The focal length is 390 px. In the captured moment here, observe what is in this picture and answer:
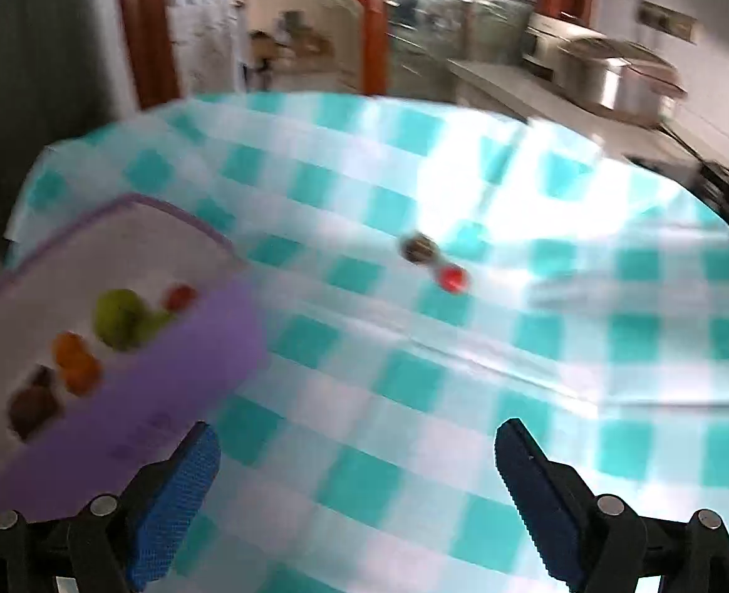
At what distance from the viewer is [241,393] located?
326 millimetres

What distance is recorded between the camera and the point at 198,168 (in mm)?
468

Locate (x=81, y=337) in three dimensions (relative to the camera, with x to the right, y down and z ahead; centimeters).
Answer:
(-33.0, 4.1, 35.7)

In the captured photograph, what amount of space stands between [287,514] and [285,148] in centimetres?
44.2

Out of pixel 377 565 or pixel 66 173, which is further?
pixel 66 173

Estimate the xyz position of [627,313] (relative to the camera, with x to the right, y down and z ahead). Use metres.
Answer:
(0.266, 0.012, 0.322)

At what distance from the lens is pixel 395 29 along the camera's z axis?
1.305m

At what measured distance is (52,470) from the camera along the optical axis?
0.178 metres

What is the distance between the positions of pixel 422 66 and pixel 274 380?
1418mm

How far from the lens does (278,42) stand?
12.981ft

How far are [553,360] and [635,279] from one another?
0.137 metres

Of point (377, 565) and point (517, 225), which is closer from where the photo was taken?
point (377, 565)

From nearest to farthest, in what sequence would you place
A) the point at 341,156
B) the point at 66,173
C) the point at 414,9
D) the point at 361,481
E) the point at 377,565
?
the point at 377,565
the point at 361,481
the point at 66,173
the point at 341,156
the point at 414,9

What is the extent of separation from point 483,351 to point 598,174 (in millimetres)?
263

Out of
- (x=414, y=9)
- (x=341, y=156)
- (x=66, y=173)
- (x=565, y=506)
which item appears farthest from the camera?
(x=414, y=9)

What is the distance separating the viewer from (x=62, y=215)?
342 mm

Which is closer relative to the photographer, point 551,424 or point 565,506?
point 565,506

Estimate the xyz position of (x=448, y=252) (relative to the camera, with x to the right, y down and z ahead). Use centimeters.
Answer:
(10.4, -5.6, 47.0)

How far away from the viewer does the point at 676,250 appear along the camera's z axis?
32.9 centimetres

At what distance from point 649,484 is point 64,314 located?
64.3 centimetres

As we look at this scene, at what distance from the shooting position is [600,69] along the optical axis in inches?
25.28

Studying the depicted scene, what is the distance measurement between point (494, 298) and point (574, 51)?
0.746m

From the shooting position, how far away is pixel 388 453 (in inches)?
11.32
